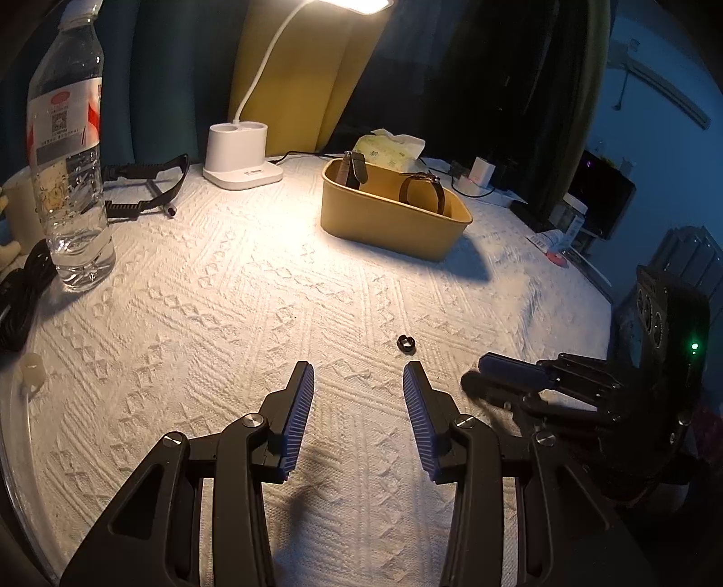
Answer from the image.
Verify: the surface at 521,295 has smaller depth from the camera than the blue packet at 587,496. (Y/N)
Not in view

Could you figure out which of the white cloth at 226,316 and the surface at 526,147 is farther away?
The surface at 526,147

